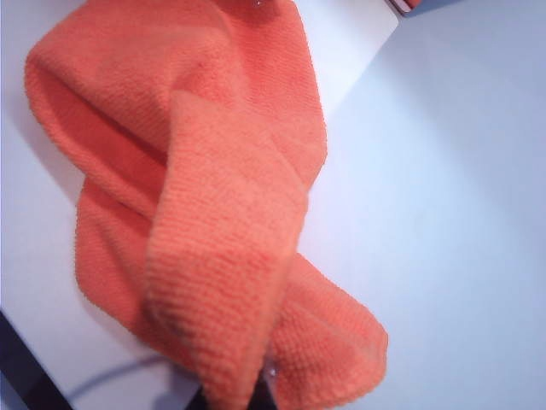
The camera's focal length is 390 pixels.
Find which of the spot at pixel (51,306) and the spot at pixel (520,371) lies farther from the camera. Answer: The spot at pixel (520,371).
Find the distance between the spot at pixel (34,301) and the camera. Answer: 19 centimetres.
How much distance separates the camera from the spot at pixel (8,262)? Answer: 19 centimetres.
